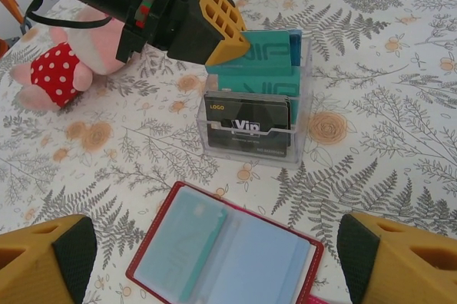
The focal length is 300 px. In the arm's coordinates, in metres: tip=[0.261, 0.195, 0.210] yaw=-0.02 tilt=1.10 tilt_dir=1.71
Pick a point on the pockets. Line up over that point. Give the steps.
Pockets: at (265, 258)
Where the gripper would land: (288, 292)
Offset right in the image ≈ -0.017 m
Offset up in the image ≈ 0.026 m
Image right, in the arm's axes = (cos(yaw), sin(yaw)) = (cos(-0.02), sin(-0.02)) = (1.000, -0.020)
Image up, in the arm's axes = (-sin(yaw), cos(yaw)) = (0.020, 1.000)
Move = offset right × image right + offset up × image up = -0.017 × (1.000, -0.020) + 0.026 × (0.020, 1.000) = (-0.016, 0.026) m
New position = tip + move = (0.261, 0.195) + (-0.016, 0.026) = (0.245, 0.221) m
Length of the move = √((-0.016)² + 0.026²) = 0.031 m
Lined up before the move (within 0.02 m)? 0.031 ≥ 0.02, so no
